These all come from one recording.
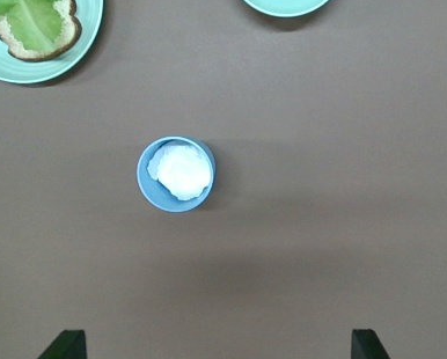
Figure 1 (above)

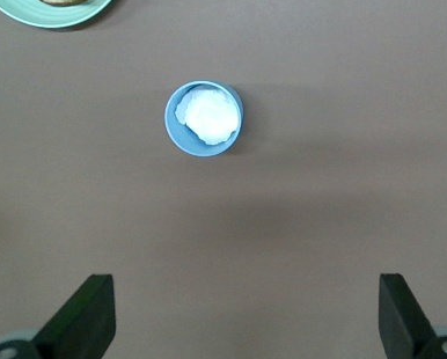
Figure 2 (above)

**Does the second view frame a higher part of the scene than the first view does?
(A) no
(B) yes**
A

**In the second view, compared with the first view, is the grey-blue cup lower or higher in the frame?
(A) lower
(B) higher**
B

